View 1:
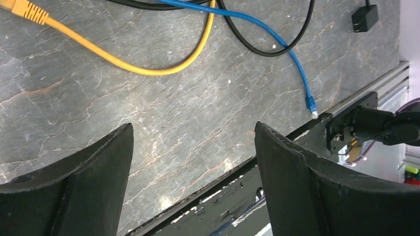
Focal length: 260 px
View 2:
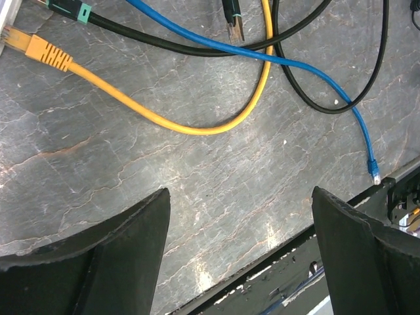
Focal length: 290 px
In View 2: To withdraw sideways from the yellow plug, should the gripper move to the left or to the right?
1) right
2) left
1)
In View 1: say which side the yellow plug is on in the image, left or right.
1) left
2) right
1)
